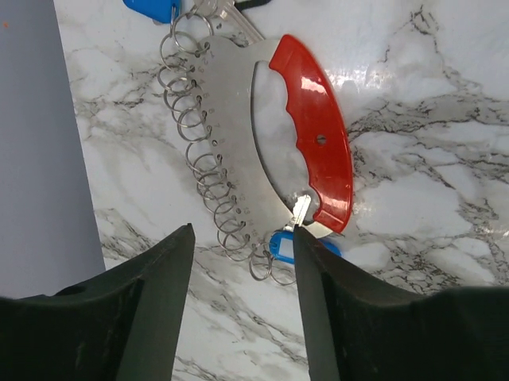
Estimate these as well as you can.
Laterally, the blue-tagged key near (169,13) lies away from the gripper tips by 5 cm to the left.
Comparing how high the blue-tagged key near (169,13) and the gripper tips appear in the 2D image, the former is higher.
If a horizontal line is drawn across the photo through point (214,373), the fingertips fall above it.
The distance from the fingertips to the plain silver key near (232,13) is 12 cm.
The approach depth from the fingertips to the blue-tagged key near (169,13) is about 12 cm.
